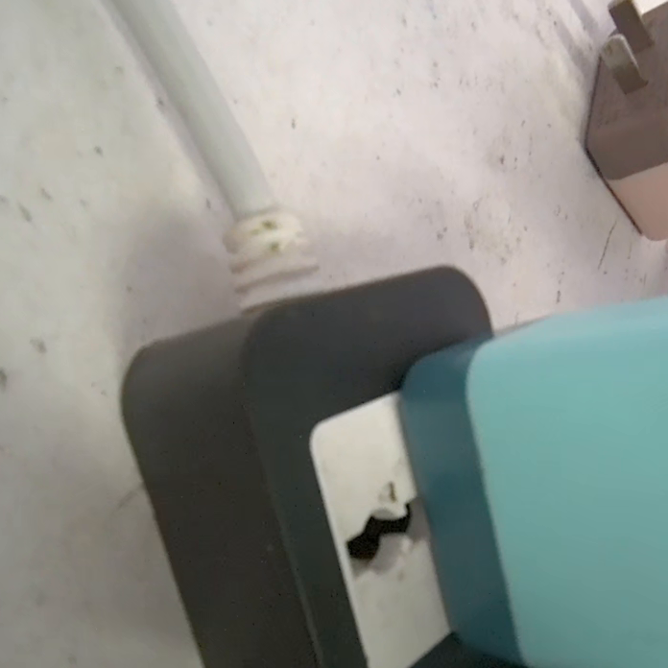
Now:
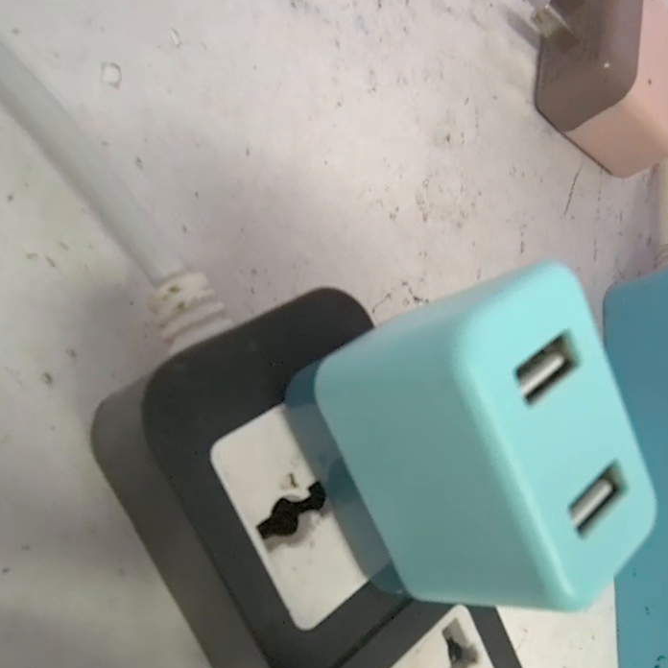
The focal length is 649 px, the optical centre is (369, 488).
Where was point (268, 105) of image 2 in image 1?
[322, 72]
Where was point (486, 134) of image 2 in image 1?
[537, 164]
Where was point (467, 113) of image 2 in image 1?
[523, 137]
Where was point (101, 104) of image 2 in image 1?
[120, 15]
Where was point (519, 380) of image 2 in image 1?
moved
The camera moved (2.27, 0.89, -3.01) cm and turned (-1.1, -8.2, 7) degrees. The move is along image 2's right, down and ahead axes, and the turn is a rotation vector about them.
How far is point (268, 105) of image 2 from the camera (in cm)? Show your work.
Match in image 1: (322, 72)
Lens distortion: small, but non-square pixels can throw off triangulation
Estimated depth ≈ 14.8 cm
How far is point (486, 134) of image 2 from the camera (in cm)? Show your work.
Match in image 1: (537, 164)
Lens distortion: small, but non-square pixels can throw off triangulation
Estimated depth ≈ 18.8 cm
